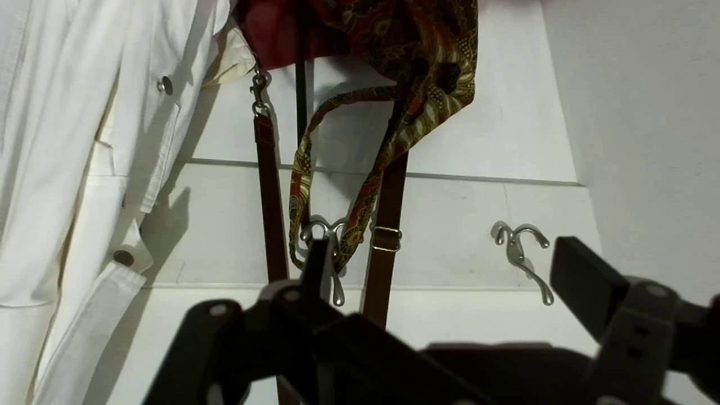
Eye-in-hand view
- I want to know how far the long reddish-brown strap at pixel x=388, y=225 is from the camera. No need to be exact.
- 44 cm
- Is the spot at x=19, y=199 nearer the camera than the spot at x=502, y=64 is? Return a boolean.
- true
- i need the depth for the spot at x=701, y=284
No need to be exact.
- 40 cm
